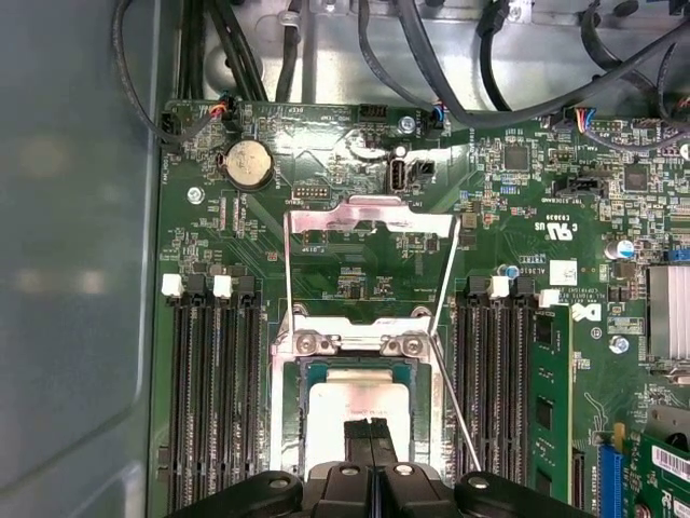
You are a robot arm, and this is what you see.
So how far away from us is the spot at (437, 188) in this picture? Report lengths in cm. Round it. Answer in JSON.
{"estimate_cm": 20}
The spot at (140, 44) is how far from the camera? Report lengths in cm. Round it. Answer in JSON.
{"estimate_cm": 17}
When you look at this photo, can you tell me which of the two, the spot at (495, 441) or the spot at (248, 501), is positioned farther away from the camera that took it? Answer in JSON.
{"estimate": "spot at (495, 441)"}
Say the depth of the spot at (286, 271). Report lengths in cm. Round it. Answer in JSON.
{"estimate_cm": 19}
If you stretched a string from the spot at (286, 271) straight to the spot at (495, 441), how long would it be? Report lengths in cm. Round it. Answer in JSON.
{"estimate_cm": 12}
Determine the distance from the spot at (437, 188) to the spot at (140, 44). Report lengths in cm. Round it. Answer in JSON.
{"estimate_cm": 14}
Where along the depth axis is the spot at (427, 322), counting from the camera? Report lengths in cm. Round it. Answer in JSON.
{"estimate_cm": 19}
